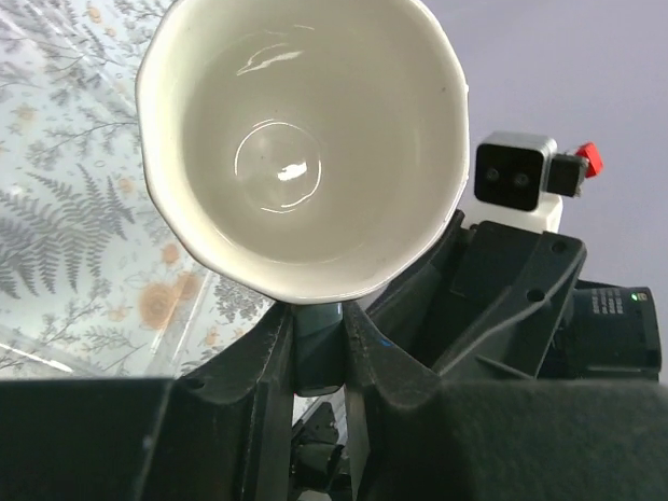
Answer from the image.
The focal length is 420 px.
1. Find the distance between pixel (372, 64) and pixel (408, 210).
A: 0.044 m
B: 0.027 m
A: 0.044 m
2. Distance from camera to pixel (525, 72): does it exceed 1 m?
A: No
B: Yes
A: No
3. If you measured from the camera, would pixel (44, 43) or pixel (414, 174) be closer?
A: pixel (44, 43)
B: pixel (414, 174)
B: pixel (414, 174)
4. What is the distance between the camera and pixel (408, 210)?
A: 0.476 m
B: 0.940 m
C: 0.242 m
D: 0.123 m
D: 0.123 m
